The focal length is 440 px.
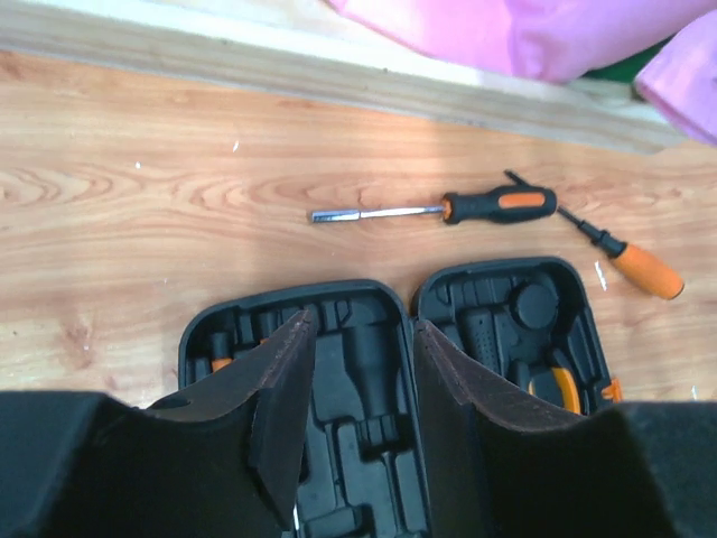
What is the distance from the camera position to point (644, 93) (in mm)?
224

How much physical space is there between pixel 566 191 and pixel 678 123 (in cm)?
17.4

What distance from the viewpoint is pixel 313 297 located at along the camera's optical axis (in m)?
0.281

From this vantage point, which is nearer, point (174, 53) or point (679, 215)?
point (174, 53)

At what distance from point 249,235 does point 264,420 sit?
0.770 feet

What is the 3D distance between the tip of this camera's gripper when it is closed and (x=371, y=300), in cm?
15.5

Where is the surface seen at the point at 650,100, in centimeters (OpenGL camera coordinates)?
(14.7, 8.9, -22.3)

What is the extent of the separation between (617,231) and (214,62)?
14.26 inches

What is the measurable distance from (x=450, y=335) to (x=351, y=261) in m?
0.088

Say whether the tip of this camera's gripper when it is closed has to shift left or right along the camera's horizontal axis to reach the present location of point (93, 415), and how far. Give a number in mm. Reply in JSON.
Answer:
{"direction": "left", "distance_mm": 21}

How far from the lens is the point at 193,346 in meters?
0.252

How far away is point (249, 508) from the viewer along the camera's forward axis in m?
0.072

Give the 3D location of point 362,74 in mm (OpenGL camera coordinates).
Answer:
(-2, 135, -296)

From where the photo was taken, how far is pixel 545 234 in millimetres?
372

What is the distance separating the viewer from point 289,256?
30.5 cm

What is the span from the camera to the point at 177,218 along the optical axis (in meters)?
0.287

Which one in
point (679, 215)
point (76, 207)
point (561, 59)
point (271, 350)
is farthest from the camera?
point (679, 215)

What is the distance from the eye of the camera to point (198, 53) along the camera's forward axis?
0.895 feet

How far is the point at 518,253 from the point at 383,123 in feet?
0.497

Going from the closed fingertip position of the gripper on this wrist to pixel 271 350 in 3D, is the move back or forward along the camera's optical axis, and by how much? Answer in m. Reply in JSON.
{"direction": "back", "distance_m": 0.041}

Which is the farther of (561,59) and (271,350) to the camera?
(561,59)

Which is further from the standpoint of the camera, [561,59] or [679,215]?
[679,215]

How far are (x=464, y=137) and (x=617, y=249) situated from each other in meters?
0.164

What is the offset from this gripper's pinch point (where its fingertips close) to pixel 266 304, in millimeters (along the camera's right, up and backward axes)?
(-59, 0, -116)

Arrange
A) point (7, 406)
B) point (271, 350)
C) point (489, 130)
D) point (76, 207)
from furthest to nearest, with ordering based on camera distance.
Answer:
point (489, 130) > point (76, 207) > point (271, 350) > point (7, 406)

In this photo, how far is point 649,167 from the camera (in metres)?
0.421

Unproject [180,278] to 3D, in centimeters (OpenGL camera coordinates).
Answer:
(-11.9, -0.4, -28.2)
